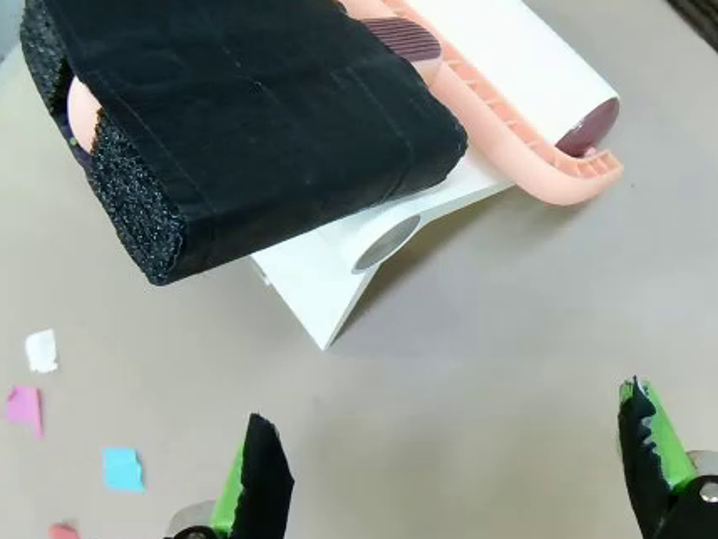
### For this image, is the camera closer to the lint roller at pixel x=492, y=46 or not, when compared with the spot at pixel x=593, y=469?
yep

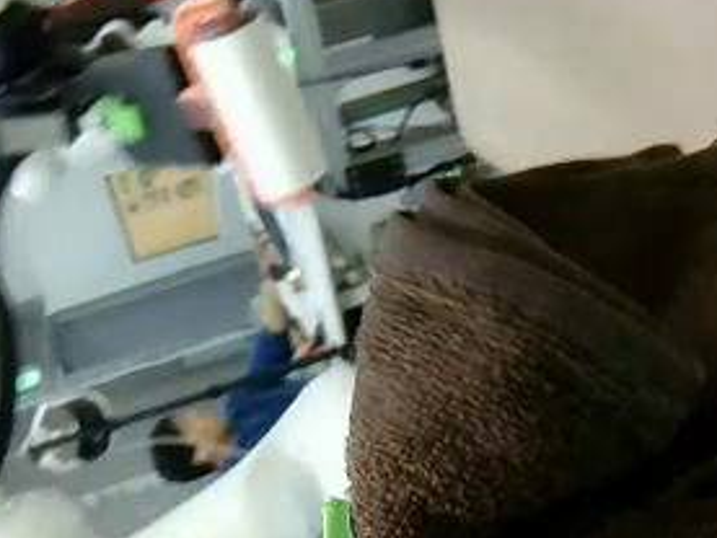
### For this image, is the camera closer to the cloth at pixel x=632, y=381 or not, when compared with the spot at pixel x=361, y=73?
yep

